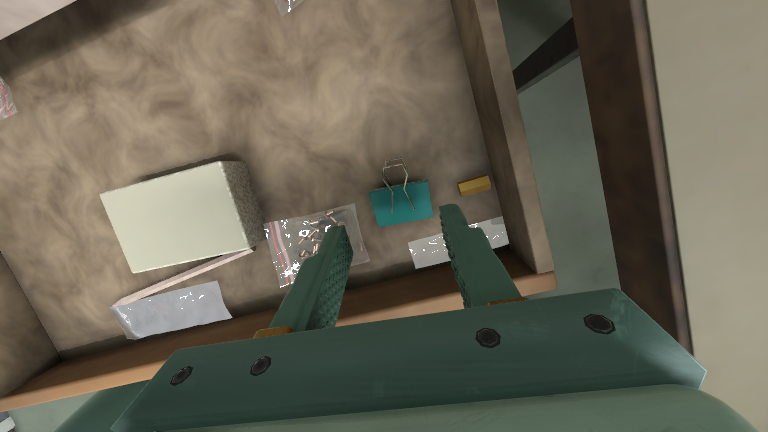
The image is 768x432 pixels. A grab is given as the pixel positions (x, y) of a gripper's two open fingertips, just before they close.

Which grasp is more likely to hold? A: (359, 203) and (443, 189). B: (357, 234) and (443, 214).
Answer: A

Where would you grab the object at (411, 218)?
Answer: [[358, 207], [445, 191]]

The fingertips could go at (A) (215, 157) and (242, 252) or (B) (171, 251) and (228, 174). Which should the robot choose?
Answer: A

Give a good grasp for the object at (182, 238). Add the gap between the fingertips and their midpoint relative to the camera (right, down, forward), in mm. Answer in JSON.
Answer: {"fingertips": [[179, 160], [217, 264]], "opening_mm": 84, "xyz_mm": [-144, -1, 209]}

